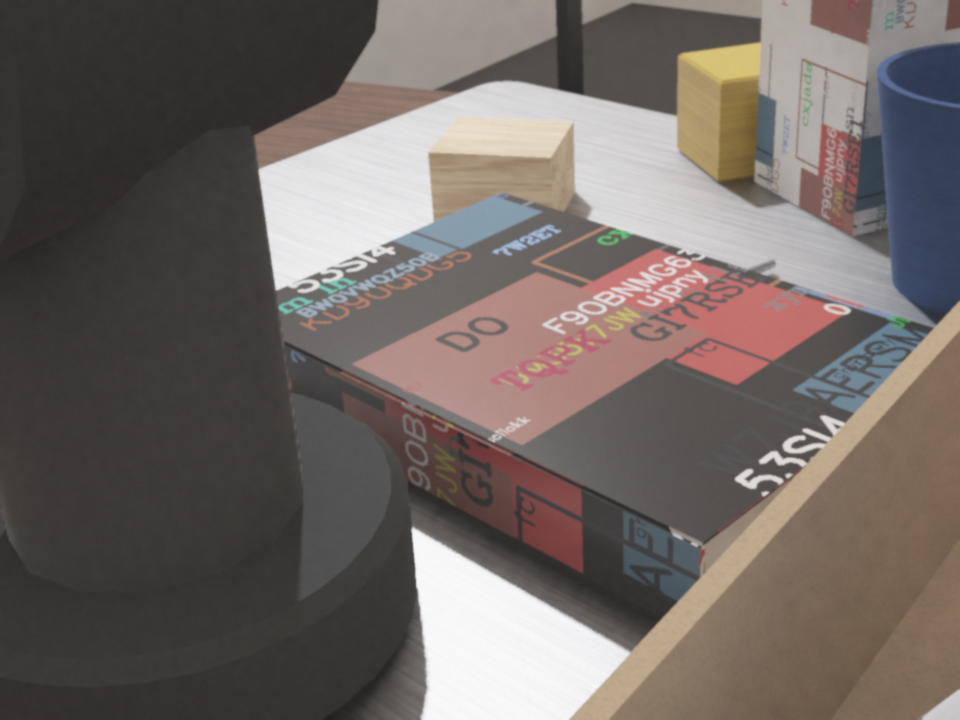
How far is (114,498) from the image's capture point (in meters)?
0.284

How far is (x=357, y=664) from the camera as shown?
306mm

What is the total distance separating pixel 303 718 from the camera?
0.976 ft

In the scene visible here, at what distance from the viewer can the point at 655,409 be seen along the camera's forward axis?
366mm

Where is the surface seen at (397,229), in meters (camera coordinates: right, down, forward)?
(-0.034, -0.054, 0.557)

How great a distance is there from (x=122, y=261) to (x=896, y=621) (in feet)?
0.644

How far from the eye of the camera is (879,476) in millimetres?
277

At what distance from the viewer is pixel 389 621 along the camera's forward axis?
0.315 meters

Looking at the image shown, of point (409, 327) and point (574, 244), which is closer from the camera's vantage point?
point (409, 327)

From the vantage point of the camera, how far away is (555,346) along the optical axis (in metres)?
0.401

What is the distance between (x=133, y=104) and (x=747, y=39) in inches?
158.06

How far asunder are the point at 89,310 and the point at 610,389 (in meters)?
0.162

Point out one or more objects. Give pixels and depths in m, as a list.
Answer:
- book (587, 382): 0.381 m

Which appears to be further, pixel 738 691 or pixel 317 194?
pixel 317 194

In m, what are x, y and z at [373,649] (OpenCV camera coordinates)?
(-0.025, 0.067, 0.310)

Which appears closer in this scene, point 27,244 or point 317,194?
point 27,244

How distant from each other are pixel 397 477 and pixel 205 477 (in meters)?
0.059

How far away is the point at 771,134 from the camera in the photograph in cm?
55.9
